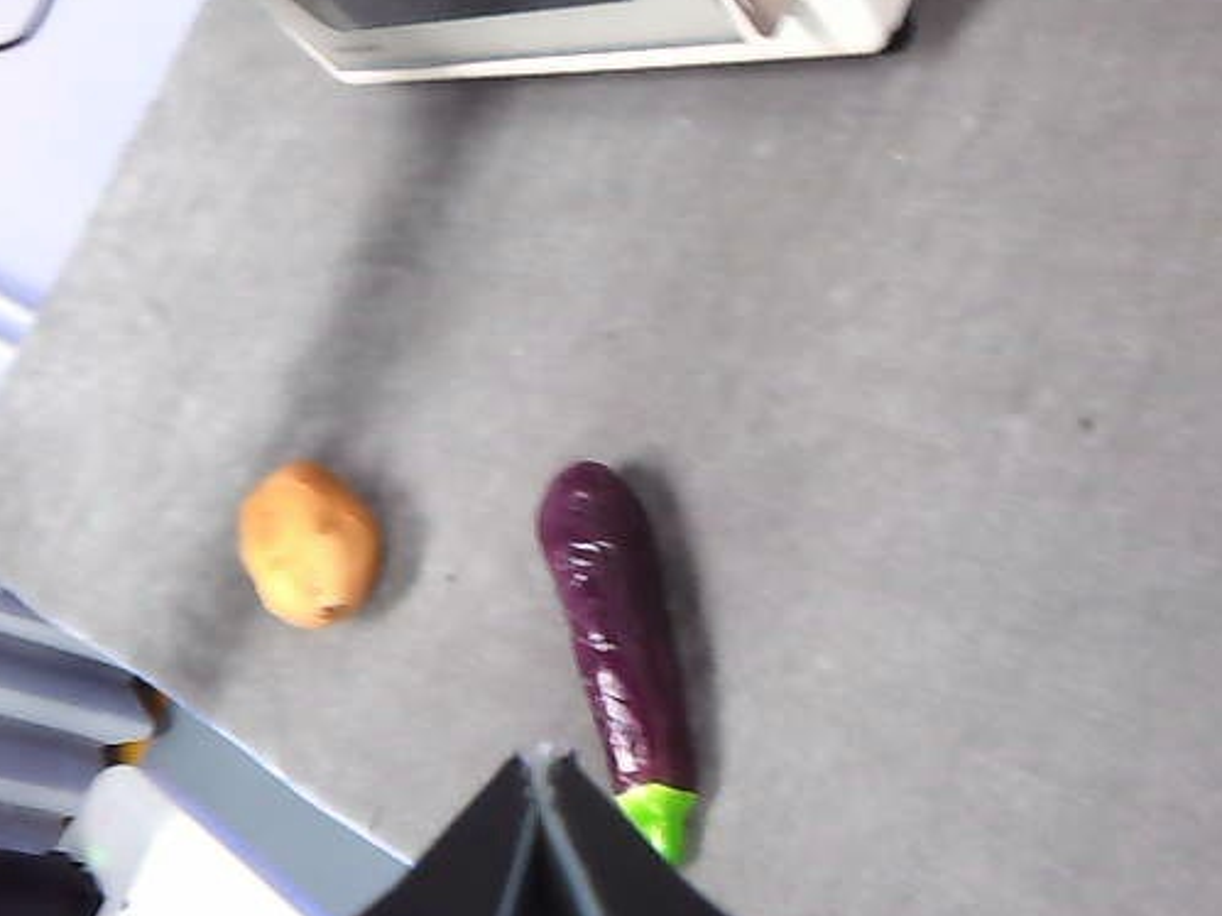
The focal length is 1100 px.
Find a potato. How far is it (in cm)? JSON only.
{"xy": [312, 542], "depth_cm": 51.0}
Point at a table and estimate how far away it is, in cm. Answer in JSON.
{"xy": [970, 351], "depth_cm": 40.8}
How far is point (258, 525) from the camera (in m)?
0.527
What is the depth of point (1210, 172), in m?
0.379
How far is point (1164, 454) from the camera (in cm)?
35.9
